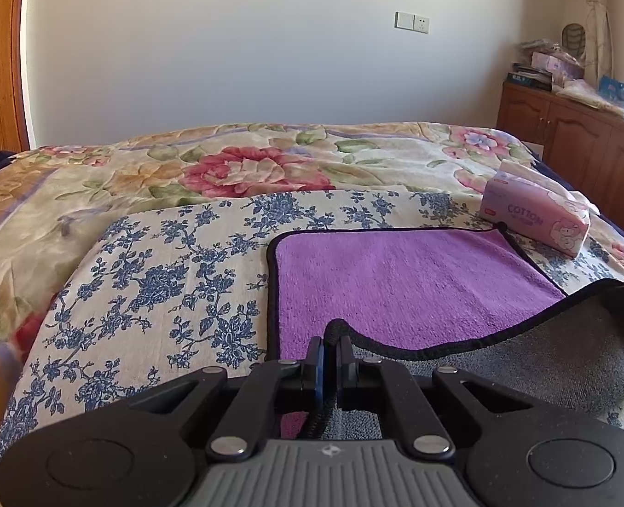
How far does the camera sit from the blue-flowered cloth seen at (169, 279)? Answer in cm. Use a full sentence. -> From where the picture was taken, the blue-flowered cloth seen at (169, 279) is about 29.6 cm away.
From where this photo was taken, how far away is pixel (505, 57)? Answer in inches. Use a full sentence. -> Seen from the camera, pixel (505, 57) lies at a depth of 55.8 in.
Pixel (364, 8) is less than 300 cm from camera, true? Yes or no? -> Yes.
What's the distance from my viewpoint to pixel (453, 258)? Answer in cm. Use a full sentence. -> Pixel (453, 258) has a depth from the camera of 33.3 cm.
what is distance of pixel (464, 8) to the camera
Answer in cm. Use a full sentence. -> Relative to the camera, pixel (464, 8) sits at a depth of 126.3 cm.
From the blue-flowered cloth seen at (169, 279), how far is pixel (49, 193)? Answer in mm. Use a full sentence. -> The blue-flowered cloth seen at (169, 279) and pixel (49, 193) are 414 mm apart.
